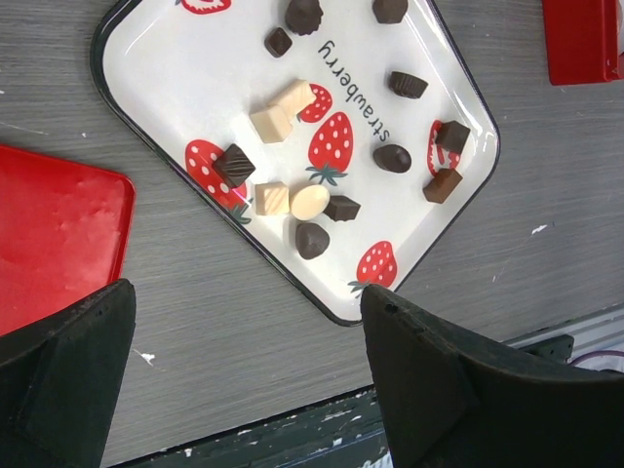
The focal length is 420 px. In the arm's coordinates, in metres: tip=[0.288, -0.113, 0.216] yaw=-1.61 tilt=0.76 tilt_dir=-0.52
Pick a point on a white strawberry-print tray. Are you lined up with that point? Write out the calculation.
White strawberry-print tray: pixel (188, 73)
Spot straight below the gripper: (146, 209)
Error right in the picture ≈ 0.035 m
Error up in the picture ≈ 0.101 m
Picture right, in the arm's axes = (cos(yaw), sin(yaw)) = (cos(-1.61), sin(-1.61)) = (-0.039, -0.999)
Picture up, in the arm's axes = (-sin(yaw), cos(yaw)) = (0.999, -0.039)
Move = error right × picture right + error up × picture up = 0.035 × (-0.039, -0.999) + 0.101 × (0.999, -0.039) = (0.100, -0.039) m
Goal = tip + move = (0.288, -0.113) + (0.100, -0.039) = (0.388, -0.152) m
Distance to move = √(0.100² + (-0.039)²) = 0.107 m
Lined up (within 0.02 m)? 0.107 ≥ 0.02, so no
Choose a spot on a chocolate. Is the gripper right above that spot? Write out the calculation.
Chocolate: pixel (234, 168)
Spot straight below the gripper: (146, 209)
Error right in the picture ≈ 0.067 m
Error up in the picture ≈ 0.032 m
Picture right, in the arm's axes = (cos(yaw), sin(yaw)) = (cos(-1.61), sin(-1.61)) = (-0.039, -0.999)
Picture up, in the arm's axes = (-sin(yaw), cos(yaw)) = (0.999, -0.039)
Move = error right × picture right + error up × picture up = 0.067 × (-0.039, -0.999) + 0.032 × (0.999, -0.039) = (0.029, -0.068) m
Goal = tip + move = (0.288, -0.113) + (0.029, -0.068) = (0.317, -0.181) m
Distance to move = √(0.029² + (-0.068)²) = 0.074 m
Lined up (within 0.02 m)? 0.074 ≥ 0.02, so no
